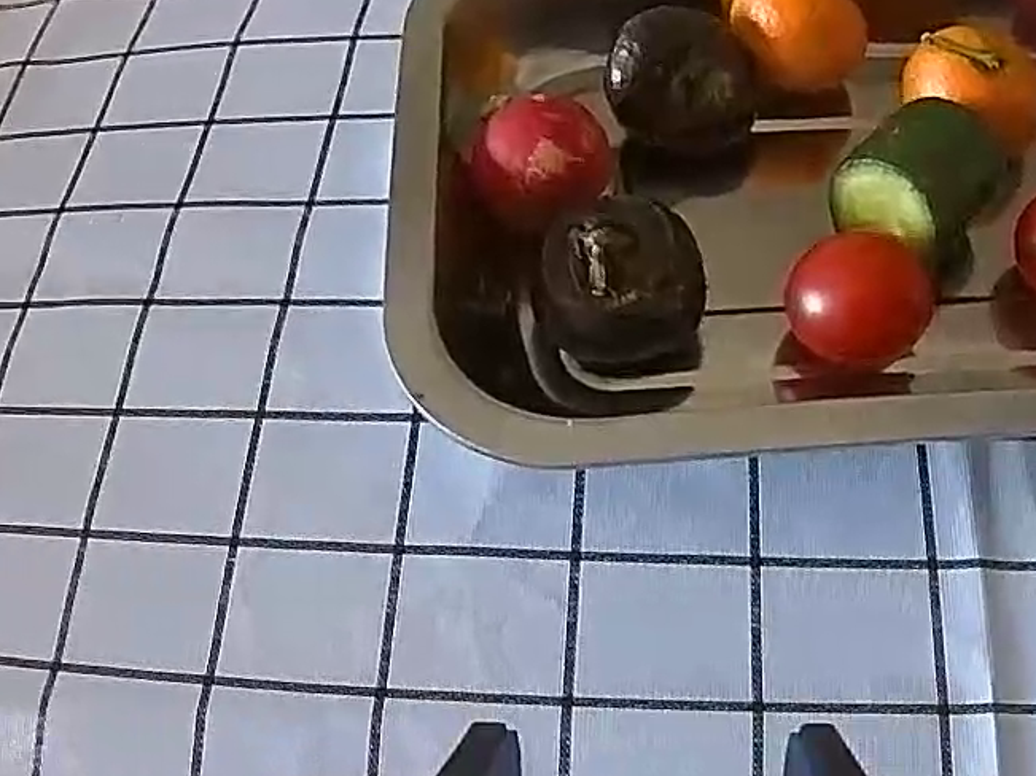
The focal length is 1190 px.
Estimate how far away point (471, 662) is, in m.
0.260
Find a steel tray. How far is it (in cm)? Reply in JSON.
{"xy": [530, 8], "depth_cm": 33.5}
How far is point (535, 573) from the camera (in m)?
0.271
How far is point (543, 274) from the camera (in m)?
0.285
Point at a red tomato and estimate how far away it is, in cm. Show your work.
Position in the image: (856, 296)
Endpoints: (808, 250), (909, 351)
Apparent size = sqrt((909 - 808)**2 + (351 - 250)**2) = 143 px
Physical size ~ 3.4 cm
Distance = focal length * physical size / apparent size = 1190 * 3.4 / 143 = 28.3 cm
